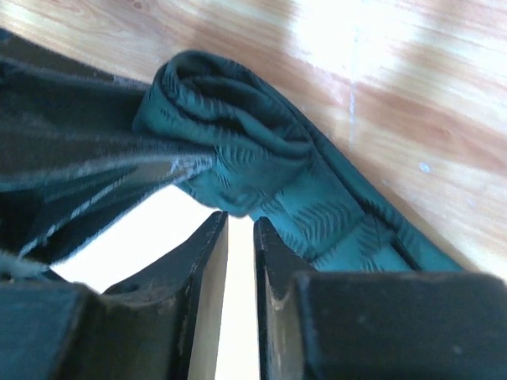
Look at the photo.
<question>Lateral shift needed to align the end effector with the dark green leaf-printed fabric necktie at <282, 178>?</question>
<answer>Estimate: 1.8 centimeters right.</answer>
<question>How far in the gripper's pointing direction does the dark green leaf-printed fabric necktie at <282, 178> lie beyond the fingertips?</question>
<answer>Approx. 1.5 centimeters.</answer>
